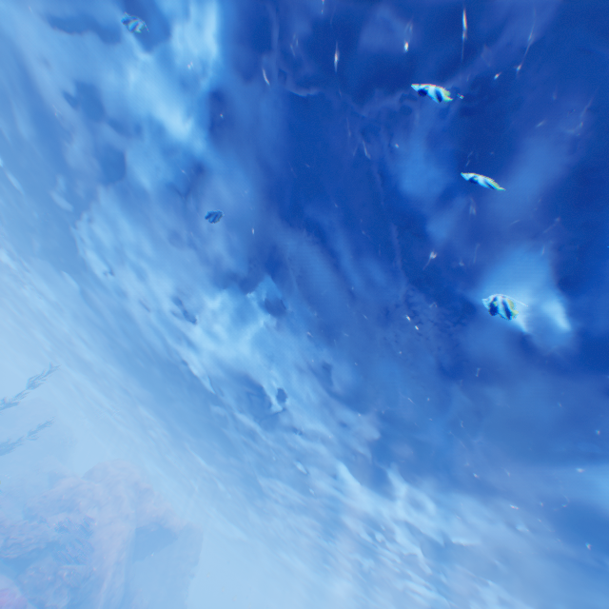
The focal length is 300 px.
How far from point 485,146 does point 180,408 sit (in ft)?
77.2

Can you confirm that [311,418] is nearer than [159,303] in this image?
Yes

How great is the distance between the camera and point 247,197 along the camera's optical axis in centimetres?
884

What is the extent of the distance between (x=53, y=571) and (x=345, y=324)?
66.3ft

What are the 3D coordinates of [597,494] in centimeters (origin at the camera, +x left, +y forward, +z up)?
(-830, 863, -538)

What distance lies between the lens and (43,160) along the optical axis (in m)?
13.0

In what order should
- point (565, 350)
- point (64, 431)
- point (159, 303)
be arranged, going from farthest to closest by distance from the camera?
point (64, 431), point (159, 303), point (565, 350)

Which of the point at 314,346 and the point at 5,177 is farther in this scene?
the point at 5,177

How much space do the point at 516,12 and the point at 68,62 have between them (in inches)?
466

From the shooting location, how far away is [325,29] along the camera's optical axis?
5.78 meters

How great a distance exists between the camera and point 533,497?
9.91 meters

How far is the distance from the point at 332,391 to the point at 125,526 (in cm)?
1964

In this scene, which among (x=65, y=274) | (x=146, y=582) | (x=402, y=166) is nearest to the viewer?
(x=402, y=166)

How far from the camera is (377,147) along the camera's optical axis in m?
6.47

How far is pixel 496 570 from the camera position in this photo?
1352cm

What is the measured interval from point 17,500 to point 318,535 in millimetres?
24188

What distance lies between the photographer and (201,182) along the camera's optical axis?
30.8ft

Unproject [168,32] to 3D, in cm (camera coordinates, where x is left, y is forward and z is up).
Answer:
(324, 729, 650)

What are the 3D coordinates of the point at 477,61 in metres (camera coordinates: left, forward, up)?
(-2.85, 5.03, 4.01)

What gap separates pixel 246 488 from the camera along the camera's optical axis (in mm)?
25594

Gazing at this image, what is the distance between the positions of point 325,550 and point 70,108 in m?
31.4

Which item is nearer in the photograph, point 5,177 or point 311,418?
point 311,418

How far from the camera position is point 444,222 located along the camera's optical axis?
6.63 metres
